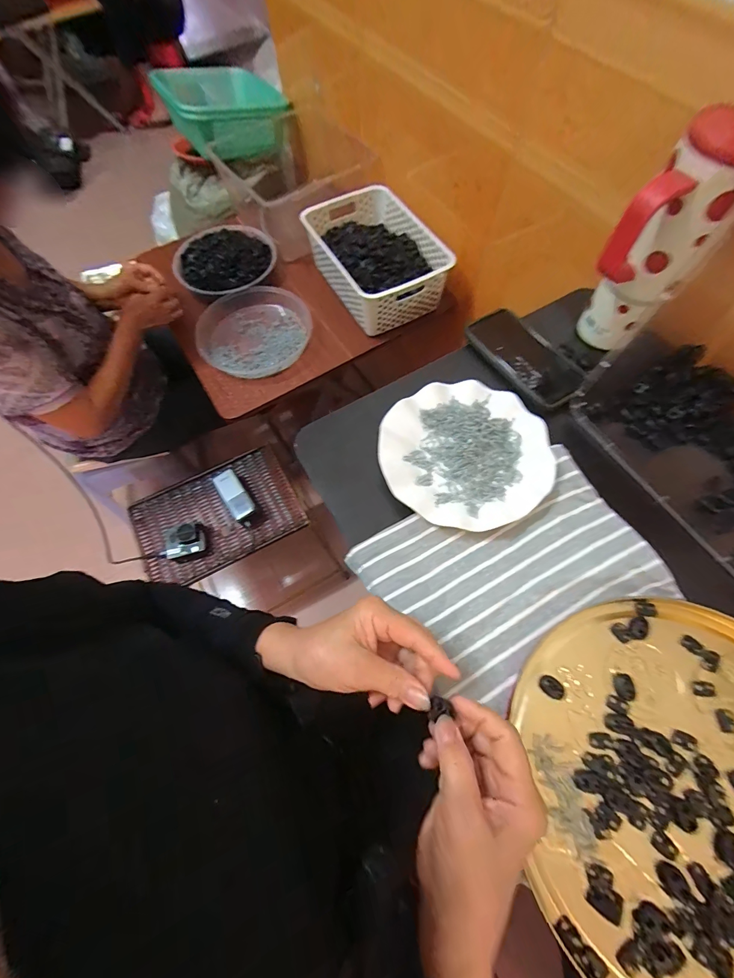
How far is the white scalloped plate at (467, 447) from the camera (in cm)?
41.7
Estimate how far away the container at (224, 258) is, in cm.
84.9
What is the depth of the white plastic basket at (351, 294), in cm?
79.2
